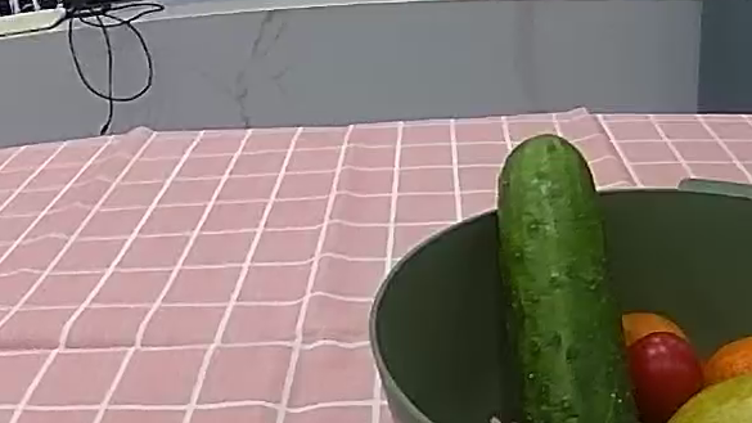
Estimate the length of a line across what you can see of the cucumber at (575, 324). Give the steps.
Actual span ≈ 3.4 cm
Opposite edges: (510, 333), (619, 318)
Span in pixels = √((619 - 510)² + (333 - 318)²) = 110 px
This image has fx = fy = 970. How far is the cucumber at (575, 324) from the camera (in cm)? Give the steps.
Distance = focal length × actual span / span in pixels = 970 × 3.4 / 110 = 30.0 cm
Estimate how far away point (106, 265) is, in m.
0.511
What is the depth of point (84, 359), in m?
0.420
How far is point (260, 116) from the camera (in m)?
1.821
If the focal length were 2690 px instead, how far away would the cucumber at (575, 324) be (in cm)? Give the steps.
Distance = focal length × actual span / span in pixels = 2690 × 3.4 / 110 = 83.1 cm
